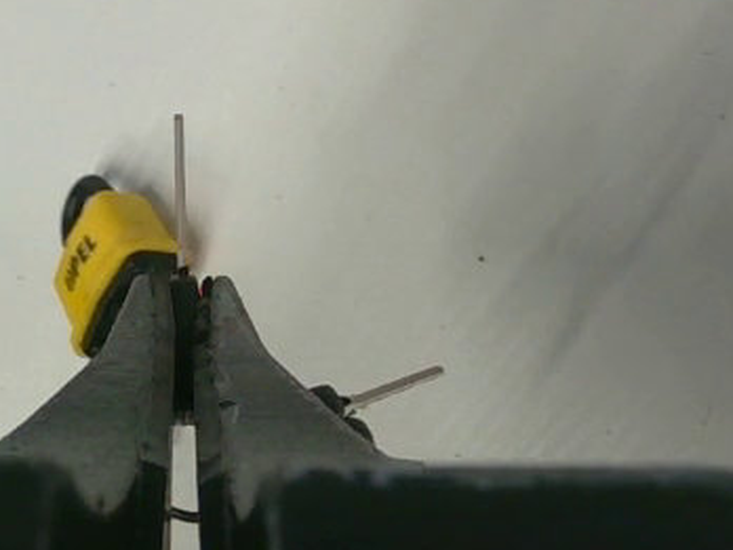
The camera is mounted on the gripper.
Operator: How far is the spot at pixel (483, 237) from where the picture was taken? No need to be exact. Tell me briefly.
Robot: 240 mm.
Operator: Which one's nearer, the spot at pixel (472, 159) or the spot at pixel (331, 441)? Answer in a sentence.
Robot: The spot at pixel (331, 441) is closer.
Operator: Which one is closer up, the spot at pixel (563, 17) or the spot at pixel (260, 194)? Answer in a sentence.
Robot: The spot at pixel (563, 17) is the nearer one.
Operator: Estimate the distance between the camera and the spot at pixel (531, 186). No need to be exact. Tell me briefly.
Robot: Estimated at 234 mm.
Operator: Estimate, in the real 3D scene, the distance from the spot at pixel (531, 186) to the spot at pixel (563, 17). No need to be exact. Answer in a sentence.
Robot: I get 43 mm.
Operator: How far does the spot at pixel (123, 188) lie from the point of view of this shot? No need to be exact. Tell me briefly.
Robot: Around 324 mm.
